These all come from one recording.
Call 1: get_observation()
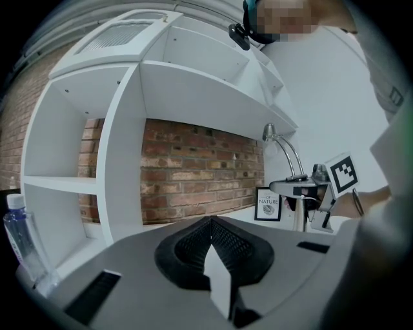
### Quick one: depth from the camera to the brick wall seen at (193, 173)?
approx. 46.2 centimeters

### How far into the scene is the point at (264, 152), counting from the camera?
approx. 60.1 centimeters

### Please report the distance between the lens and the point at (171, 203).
approx. 40.8 centimeters

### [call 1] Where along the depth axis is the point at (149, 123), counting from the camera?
approx. 39.0 centimeters

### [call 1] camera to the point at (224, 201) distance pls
approx. 52.2 centimeters

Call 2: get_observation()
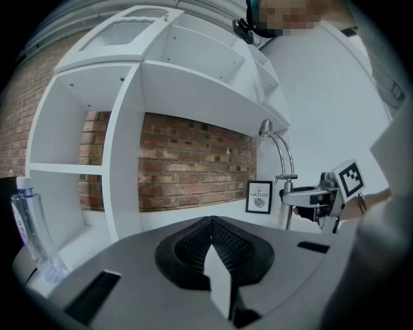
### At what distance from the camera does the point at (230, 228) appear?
approx. 7.7 centimeters

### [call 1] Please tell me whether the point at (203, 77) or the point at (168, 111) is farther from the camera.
the point at (168, 111)

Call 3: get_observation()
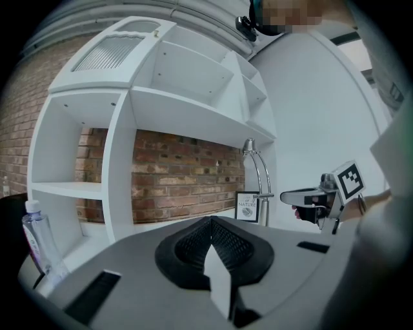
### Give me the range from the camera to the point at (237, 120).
approx. 34.0 centimeters

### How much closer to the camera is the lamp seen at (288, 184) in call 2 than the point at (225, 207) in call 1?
33.7 centimeters

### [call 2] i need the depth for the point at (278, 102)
approx. 45.8 centimeters

